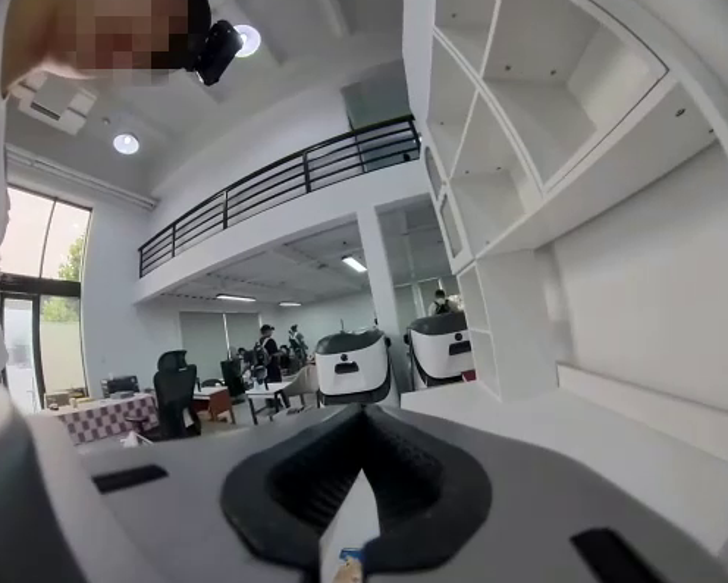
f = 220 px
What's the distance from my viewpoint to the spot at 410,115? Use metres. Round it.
Close to 2.4 m.
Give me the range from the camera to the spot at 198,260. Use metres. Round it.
I'd say 2.9 m.
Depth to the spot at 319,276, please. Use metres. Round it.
Maybe 4.9 m.
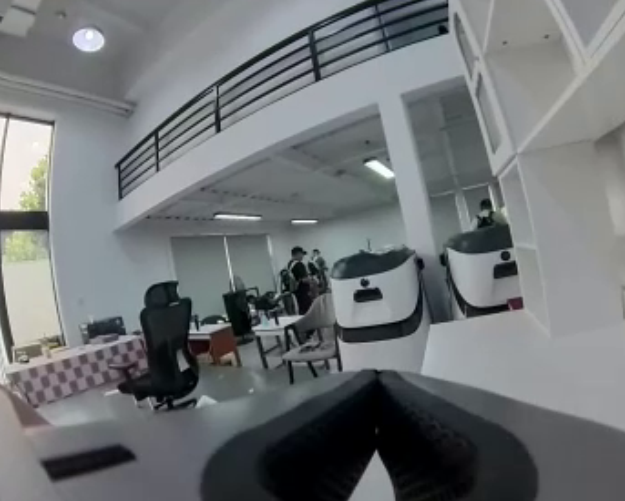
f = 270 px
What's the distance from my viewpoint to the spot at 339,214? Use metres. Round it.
Close to 5.2 m.
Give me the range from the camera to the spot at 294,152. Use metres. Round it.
I'd say 3.4 m.
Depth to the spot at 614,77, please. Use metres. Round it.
Maybe 0.2 m.
